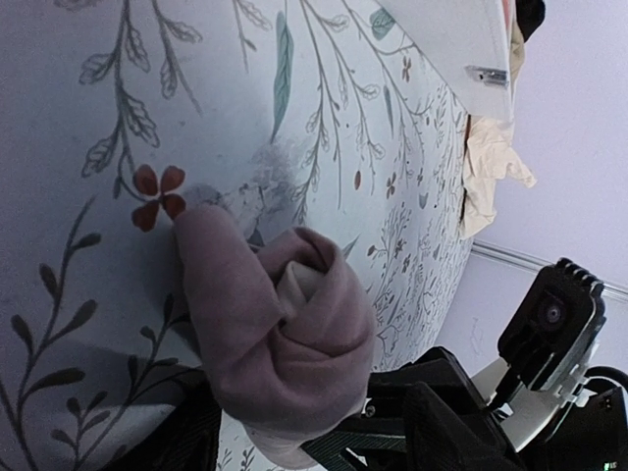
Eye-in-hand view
Prompt: Could you check which is nearer to the camera, the point at (398, 15) or the underwear located at (294, 343)?
Response: The underwear located at (294, 343).

Prompt: Which is nearer to us in this shot, the point at (370, 406) or the point at (275, 123)?
Response: The point at (275, 123).

Prompt: Camera-to-point at (273, 233) range? In metres, please.
Response: About 0.101 meters.

Prompt: Taking 0.2 meters as the threshold, is the point at (268, 146) beyond it from the camera?
Response: No.

